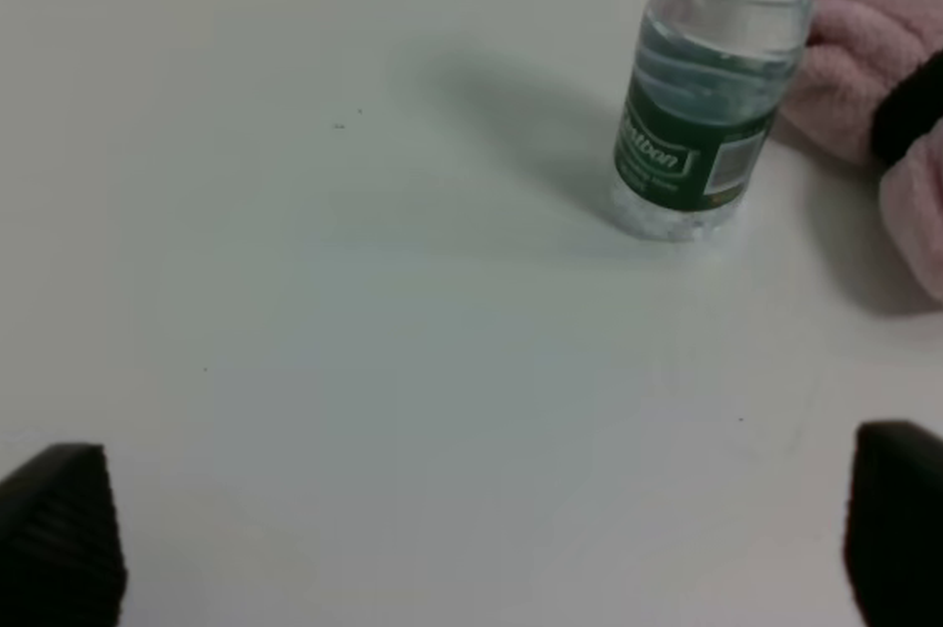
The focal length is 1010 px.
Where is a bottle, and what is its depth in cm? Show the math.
Location: (711, 70)
Edge pixels: (643, 16), (803, 50)
Size in the image = sqrt((803 - 643)**2 + (50 - 16)**2) = 164 px
Physical size ~ 6.2 cm
Distance = focal length * physical size / size in the image = 1010 * 6.2 / 164 = 38.2 cm
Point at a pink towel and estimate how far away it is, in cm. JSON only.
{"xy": [895, 87], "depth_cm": 45.0}
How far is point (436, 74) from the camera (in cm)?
53.2
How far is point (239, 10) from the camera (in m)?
0.56
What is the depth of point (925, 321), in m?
0.45
